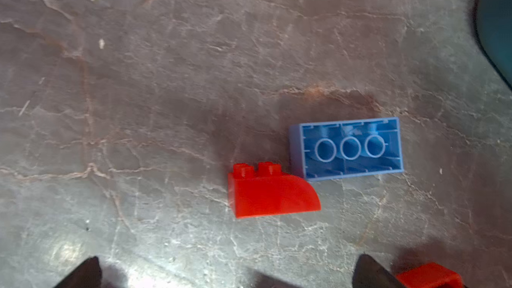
wrist-cam fingertip alignment to the blue lego seen at (335, 148):
Right by 0.066 metres, then up by 0.006 metres.
forward reach from the jaw tips to the blue lego seen at (335, 148):
0.069 metres.
